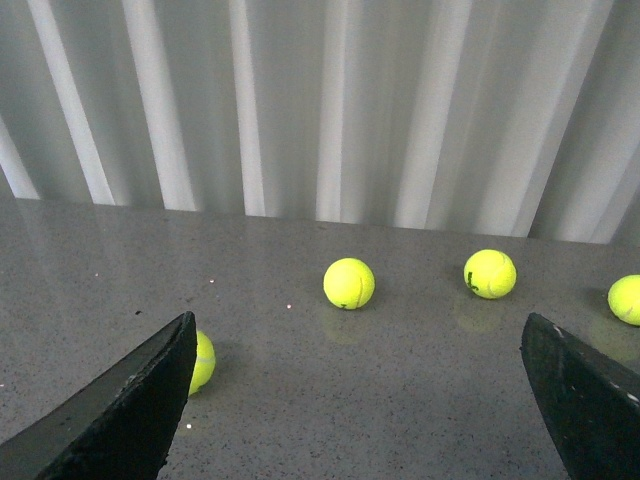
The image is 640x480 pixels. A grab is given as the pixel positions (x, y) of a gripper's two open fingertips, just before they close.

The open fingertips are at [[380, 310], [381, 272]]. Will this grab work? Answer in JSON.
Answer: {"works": false, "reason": "misses"}

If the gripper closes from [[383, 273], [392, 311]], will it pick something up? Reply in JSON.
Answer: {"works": false, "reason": "misses"}

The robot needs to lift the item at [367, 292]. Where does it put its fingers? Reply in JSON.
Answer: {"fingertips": [[316, 284], [382, 287]]}

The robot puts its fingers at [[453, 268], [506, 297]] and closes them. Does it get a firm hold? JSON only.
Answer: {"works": false, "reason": "slips"}

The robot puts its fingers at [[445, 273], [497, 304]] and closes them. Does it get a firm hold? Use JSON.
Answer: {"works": false, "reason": "misses"}

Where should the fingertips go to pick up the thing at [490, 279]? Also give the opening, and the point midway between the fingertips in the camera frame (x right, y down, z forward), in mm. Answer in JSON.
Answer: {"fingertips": [[461, 274], [518, 276]], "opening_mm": 86, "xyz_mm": [248, 43, 580]}

